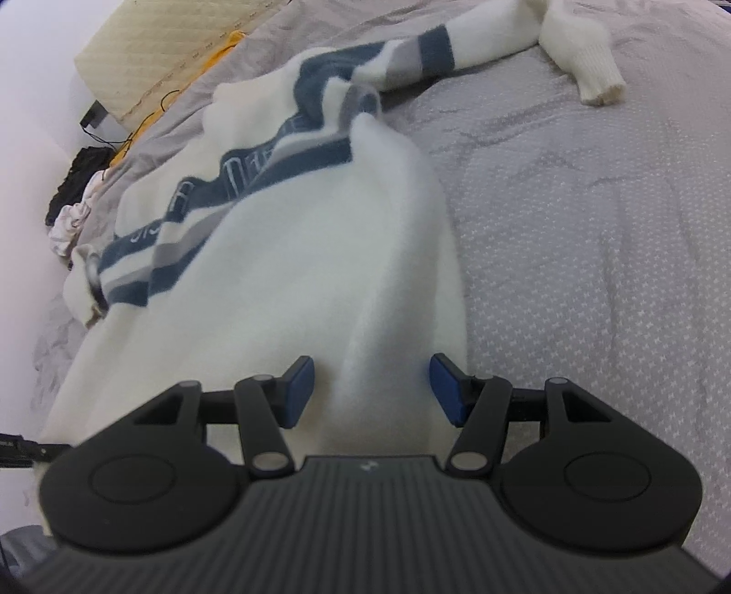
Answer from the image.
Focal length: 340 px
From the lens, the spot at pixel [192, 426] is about 2.5 inches away.
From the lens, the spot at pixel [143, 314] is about 11.2 inches away.
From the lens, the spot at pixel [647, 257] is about 5.8 inches away.
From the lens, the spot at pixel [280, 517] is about 1.7 inches away.
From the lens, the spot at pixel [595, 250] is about 6.5 inches away.
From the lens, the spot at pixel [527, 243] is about 7.4 inches away.
